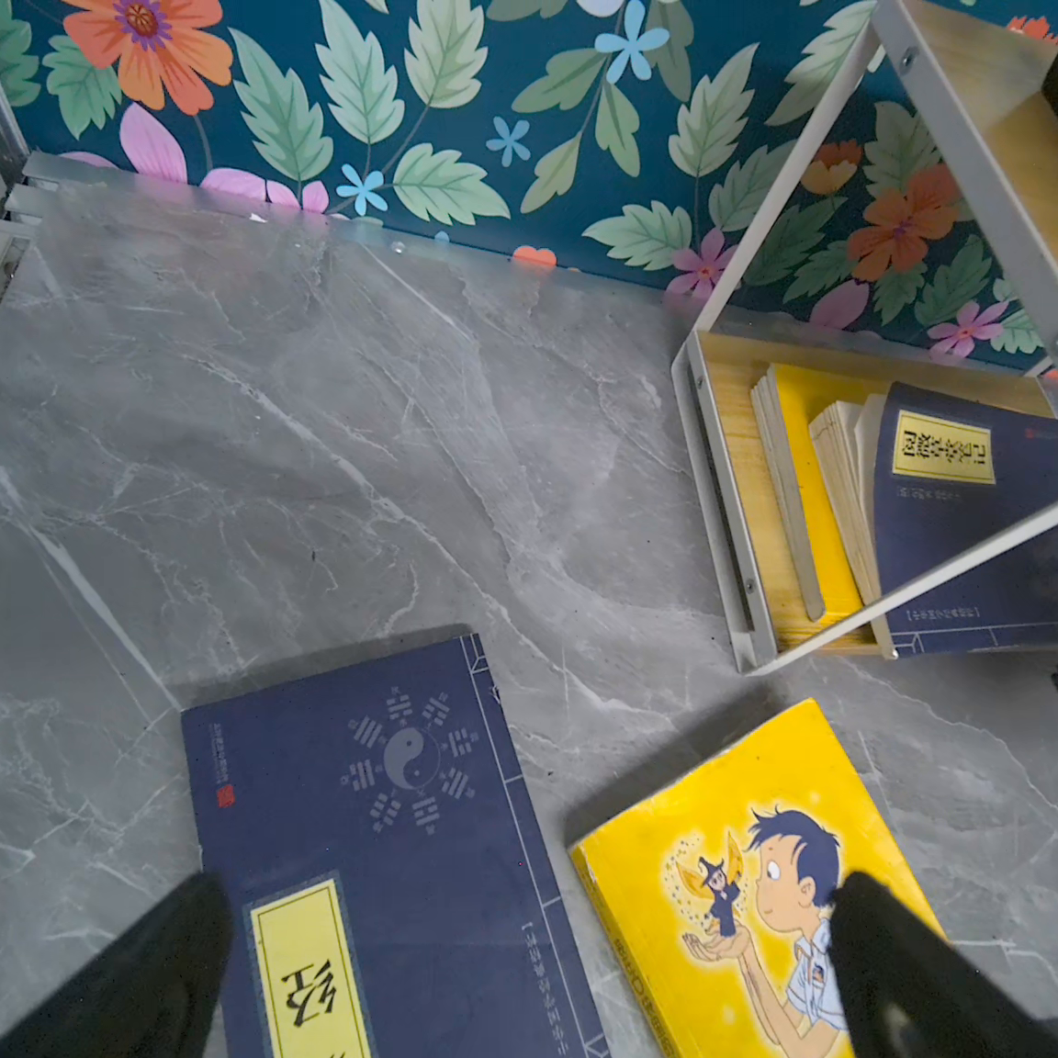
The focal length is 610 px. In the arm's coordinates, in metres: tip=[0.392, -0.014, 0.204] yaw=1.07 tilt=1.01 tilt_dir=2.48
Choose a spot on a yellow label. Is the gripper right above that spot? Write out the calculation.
Yellow label: pixel (309, 989)
Spot straight below the gripper: (418, 932)
Offset right in the image ≈ -0.037 m
Offset up in the image ≈ -0.017 m
Image right, in the arm's axes = (cos(yaw), sin(yaw)) = (cos(1.07), sin(1.07)) = (0.480, 0.877)
Image up, in the arm's axes = (-sin(yaw), cos(yaw)) = (-0.877, 0.480)
Move = offset right × image right + offset up × image up = -0.037 × (0.480, 0.877) + (-0.017) × (-0.877, 0.480) = (-0.003, -0.041) m
New position = tip + move = (0.392, -0.014) + (-0.003, -0.041) = (0.389, -0.055) m
Length of the move = √((-0.003)² + (-0.041)²) = 0.041 m
Lined up (within 0.02 m)? 0.041 ≥ 0.02, so no
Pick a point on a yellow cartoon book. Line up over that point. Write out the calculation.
Yellow cartoon book: pixel (713, 874)
Spot straight below the gripper: (418, 932)
Offset right in the image ≈ 0.130 m
Offset up in the image ≈ 0.020 m
Image right, in the arm's axes = (cos(yaw), sin(yaw)) = (cos(1.07), sin(1.07)) = (0.480, 0.877)
Image up, in the arm's axes = (-sin(yaw), cos(yaw)) = (-0.877, 0.480)
Move = offset right × image right + offset up × image up = 0.130 × (0.480, 0.877) + 0.020 × (-0.877, 0.480) = (0.045, 0.124) m
New position = tip + move = (0.392, -0.014) + (0.045, 0.124) = (0.437, 0.110) m
Length of the move = √(0.045² + 0.124²) = 0.132 m
Lined up before moving (within 0.02 m)? 0.132 ≥ 0.02, so no
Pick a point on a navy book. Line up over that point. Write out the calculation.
Navy book: pixel (407, 984)
Spot straight below the gripper: (418, 932)
Offset right in the image ≈ -0.003 m
Offset up in the image ≈ -0.016 m
Image right, in the arm's axes = (cos(yaw), sin(yaw)) = (cos(1.07), sin(1.07)) = (0.480, 0.877)
Image up, in the arm's axes = (-sin(yaw), cos(yaw)) = (-0.877, 0.480)
Move = offset right × image right + offset up × image up = -0.003 × (0.480, 0.877) + (-0.016) × (-0.877, 0.480) = (0.013, -0.010) m
New position = tip + move = (0.392, -0.014) + (0.013, -0.010) = (0.405, -0.024) m
Length of the move = √(0.013² + (-0.010)²) = 0.016 m
Lined up before moving (within 0.02 m)? 0.016 < 0.02, so yes
